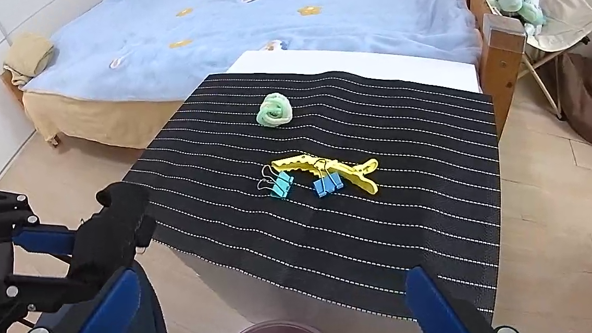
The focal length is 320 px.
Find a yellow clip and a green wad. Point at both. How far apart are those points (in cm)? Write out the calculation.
Yellow clip: pixel (329, 166), depth: about 30.2 cm
Green wad: pixel (274, 110), depth: about 36.5 cm
Offset in the image plane: about 8.5 cm
Depth offset = 36.5 - 30.2 = 6.3 cm
Straight-line distance = sqrt(offset in the image plane^2 + depth offset^2) = sqrt(8.5^2 + 6.3^2) = 10.6 cm
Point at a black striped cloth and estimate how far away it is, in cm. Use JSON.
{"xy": [375, 227], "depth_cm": 26.3}
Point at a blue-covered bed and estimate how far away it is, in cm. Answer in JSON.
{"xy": [271, 13], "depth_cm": 84.8}
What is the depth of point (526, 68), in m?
0.855
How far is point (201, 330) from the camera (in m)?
0.725
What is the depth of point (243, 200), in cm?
31.9
